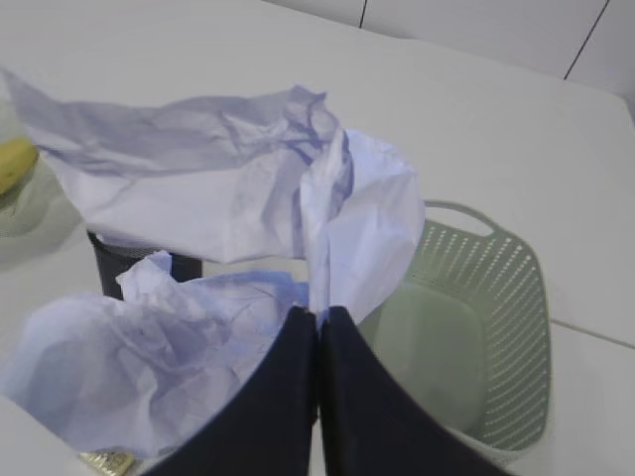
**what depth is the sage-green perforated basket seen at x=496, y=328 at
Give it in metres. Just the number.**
0.442

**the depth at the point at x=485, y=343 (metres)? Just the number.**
0.446

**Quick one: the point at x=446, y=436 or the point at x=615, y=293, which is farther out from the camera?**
point at x=615, y=293

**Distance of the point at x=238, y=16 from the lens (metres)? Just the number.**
0.905

